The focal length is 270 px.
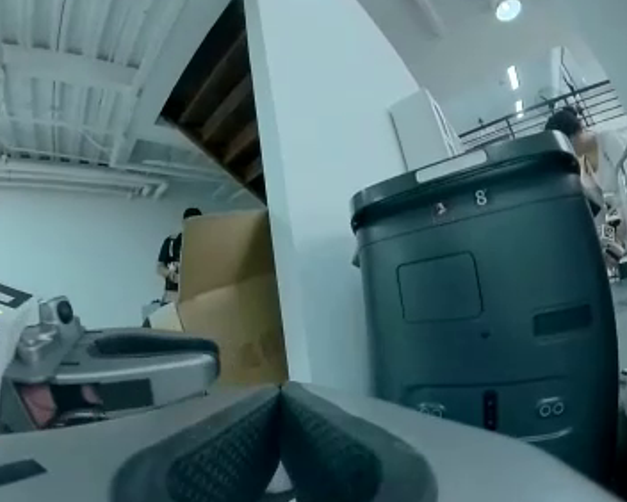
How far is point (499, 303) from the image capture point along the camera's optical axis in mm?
444

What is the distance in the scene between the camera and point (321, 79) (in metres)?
1.067

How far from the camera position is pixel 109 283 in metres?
2.535

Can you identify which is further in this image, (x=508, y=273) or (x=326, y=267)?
(x=326, y=267)

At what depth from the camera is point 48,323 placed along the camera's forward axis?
133 millimetres

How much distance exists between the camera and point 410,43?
422.8 centimetres

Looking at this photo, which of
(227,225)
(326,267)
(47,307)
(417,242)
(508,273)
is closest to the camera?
(47,307)

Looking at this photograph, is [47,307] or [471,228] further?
[471,228]

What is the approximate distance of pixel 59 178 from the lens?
2.132 meters

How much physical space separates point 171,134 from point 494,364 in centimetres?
268.3

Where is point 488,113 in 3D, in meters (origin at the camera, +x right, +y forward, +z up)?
(3.603, 4.643, 2.759)

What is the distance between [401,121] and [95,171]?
3.055 metres

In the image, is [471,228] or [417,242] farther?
[417,242]

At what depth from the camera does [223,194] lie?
375.8 centimetres

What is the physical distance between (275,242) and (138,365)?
0.672 metres

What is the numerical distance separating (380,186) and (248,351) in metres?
0.641

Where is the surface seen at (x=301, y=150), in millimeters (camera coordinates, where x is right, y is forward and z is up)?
(-35, 856, 334)

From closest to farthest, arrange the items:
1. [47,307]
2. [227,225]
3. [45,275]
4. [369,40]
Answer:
[47,307] < [227,225] < [369,40] < [45,275]

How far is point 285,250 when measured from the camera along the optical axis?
2.540ft

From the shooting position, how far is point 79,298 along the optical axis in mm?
2264

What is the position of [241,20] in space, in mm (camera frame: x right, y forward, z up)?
(-417, 1323, 1446)

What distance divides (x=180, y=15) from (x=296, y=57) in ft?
2.734

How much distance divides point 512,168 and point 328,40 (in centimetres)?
132.7
